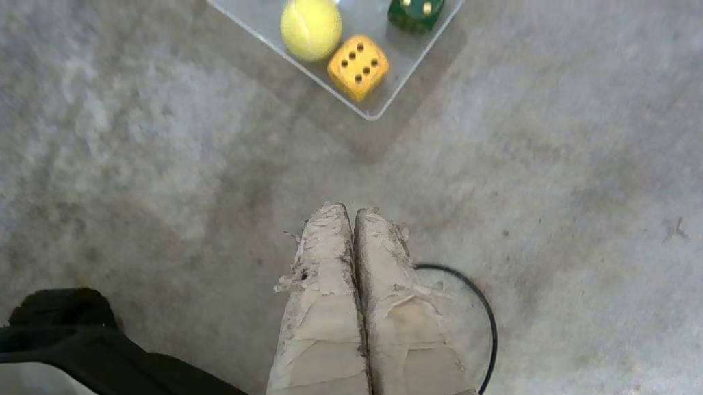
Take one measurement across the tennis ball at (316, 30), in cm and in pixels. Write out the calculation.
True span ~ 6.1 cm
Opposite edges: (281, 30), (341, 30)
Span in the image = 341 - 281 = 60 px
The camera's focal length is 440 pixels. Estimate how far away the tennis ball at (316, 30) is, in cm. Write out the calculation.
Distance from the camera = focal length * true span / span in the image = 440 * 6.1 / 60 = 44.7 cm
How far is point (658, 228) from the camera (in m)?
0.516
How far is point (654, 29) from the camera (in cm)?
47.6
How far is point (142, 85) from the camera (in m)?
0.520
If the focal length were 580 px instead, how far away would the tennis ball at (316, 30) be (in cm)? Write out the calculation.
Distance from the camera = focal length * true span / span in the image = 580 * 6.1 / 60 = 59.0 cm
